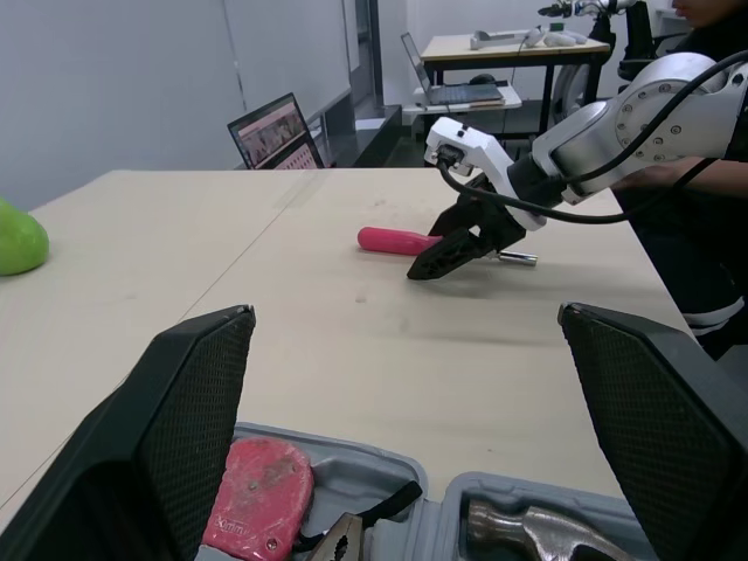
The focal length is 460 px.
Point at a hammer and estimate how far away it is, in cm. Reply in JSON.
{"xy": [552, 537], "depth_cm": 19.6}
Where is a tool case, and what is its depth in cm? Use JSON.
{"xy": [357, 476], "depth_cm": 22.9}
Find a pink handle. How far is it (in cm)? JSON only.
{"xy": [382, 240], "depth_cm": 45.4}
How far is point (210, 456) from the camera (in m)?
0.077
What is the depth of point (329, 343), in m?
0.348
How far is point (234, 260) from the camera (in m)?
0.484
